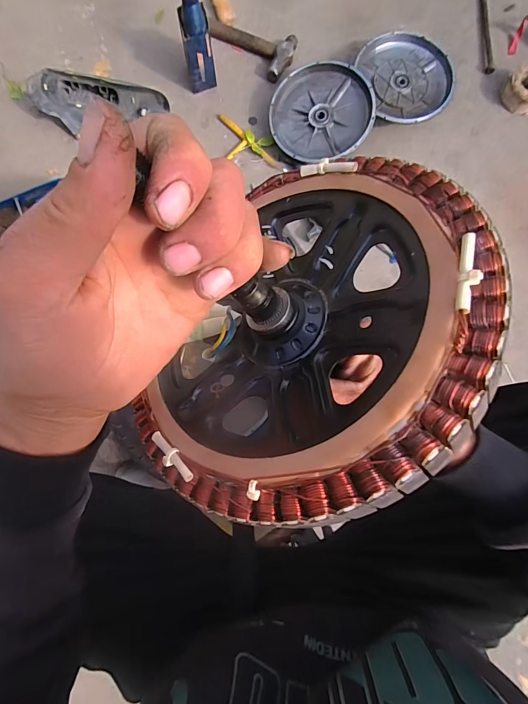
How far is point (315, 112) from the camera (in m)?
0.764
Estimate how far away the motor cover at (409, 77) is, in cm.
78.6
